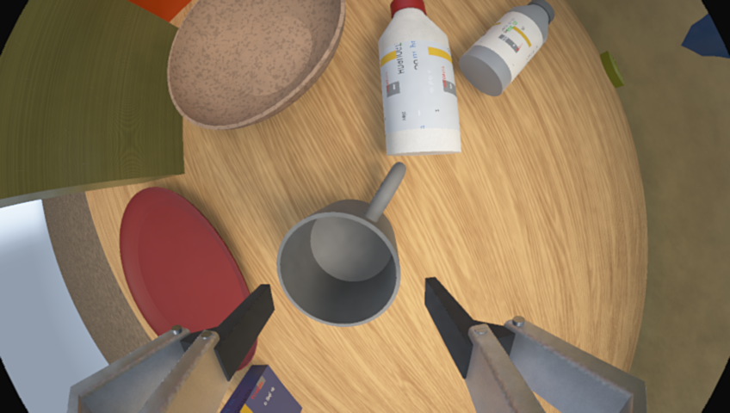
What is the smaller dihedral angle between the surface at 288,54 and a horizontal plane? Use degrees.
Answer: 0°
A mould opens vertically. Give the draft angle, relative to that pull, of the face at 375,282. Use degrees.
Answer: 1°
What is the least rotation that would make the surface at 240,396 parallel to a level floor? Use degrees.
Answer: 90°
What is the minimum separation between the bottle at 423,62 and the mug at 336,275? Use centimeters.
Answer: 0.6 cm
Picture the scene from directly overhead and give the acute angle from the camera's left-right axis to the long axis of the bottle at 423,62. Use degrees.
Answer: 86°
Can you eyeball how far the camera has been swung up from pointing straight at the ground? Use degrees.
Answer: 10°
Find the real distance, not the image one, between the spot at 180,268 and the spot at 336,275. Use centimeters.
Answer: 20.9 cm
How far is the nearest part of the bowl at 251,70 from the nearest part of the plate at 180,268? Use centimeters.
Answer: 8.5 cm
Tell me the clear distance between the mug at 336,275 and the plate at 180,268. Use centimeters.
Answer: 6.7 cm
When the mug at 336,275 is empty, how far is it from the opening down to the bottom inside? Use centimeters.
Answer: 6.8 cm
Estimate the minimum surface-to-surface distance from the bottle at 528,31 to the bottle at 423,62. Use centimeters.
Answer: 1.1 cm
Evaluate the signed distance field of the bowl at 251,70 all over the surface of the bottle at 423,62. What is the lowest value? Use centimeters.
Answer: 2.9 cm
